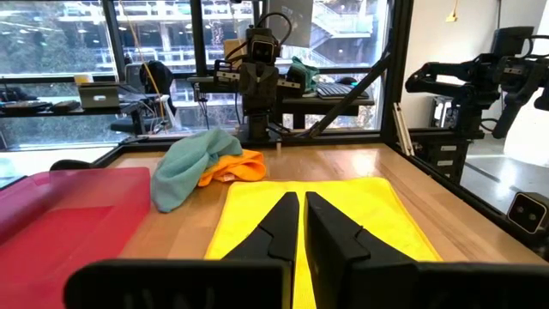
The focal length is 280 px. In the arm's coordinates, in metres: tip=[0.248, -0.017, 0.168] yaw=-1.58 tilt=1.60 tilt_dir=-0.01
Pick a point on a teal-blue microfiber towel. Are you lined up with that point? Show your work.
Teal-blue microfiber towel: pixel (195, 153)
Going straight down, the gripper lands: below the image
Error right in the image ~ -0.166 m
Error up in the image ~ 0.397 m
Image right, in the arm's axes = (cos(yaw), sin(yaw)) = (cos(-1.58), sin(-1.58)) = (-0.009, -1.000)
Image up, in the arm's axes = (-sin(yaw), cos(yaw)) = (1.000, -0.009)
Move = error right * image right + error up * image up = -0.166 * (-0.009, -1.000) + 0.397 * (1.000, -0.009) = (0.398, 0.162) m
Goal = tip + move = (0.248, -0.017) + (0.398, 0.162) = (0.646, 0.145) m
Distance to move = sqrt(0.398**2 + 0.162**2) = 0.430 m
Lined up (within 0.02 m)? 0.430 >= 0.02, so no
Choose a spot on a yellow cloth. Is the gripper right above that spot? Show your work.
Yellow cloth: pixel (363, 196)
Going straight down, the gripper lands: below the image
Error right in the image ~ 0.139 m
Error up in the image ~ 0.345 m
Image right, in the arm's axes = (cos(yaw), sin(yaw)) = (cos(-1.58), sin(-1.58)) = (-0.009, -1.000)
Image up, in the arm's axes = (-sin(yaw), cos(yaw)) = (1.000, -0.009)
Move = error right * image right + error up * image up = 0.139 * (-0.009, -1.000) + 0.345 * (1.000, -0.009) = (0.344, -0.142) m
Goal = tip + move = (0.248, -0.017) + (0.344, -0.142) = (0.592, -0.159) m
Distance to move = sqrt(0.344**2 + (-0.142)**2) = 0.372 m
Lined up (within 0.02 m)? 0.372 >= 0.02, so no
